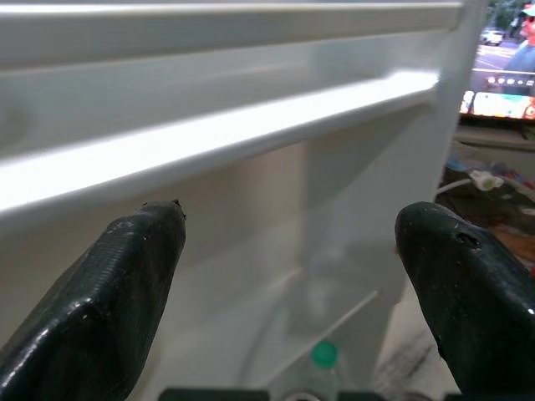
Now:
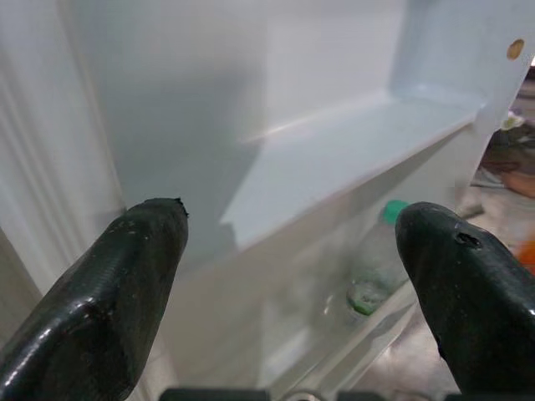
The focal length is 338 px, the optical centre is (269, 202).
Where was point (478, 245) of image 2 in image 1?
on the gripper
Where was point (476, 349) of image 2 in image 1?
on the gripper
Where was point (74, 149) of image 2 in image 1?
out of view
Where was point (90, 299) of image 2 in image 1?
on the gripper
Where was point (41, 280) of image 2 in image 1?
out of view
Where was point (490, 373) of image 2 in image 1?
on the gripper
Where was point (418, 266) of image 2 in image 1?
on the gripper
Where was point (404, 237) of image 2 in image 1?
on the gripper
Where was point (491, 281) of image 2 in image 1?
on the gripper
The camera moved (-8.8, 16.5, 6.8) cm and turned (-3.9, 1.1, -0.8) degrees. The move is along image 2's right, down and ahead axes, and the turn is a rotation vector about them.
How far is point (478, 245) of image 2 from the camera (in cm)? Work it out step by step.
In image 1: it moves with the camera, so can't triangulate
Estimated depth ≈ 7.0 cm
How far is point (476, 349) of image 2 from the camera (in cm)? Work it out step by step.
In image 1: it moves with the camera, so can't triangulate
Estimated depth ≈ 6.7 cm
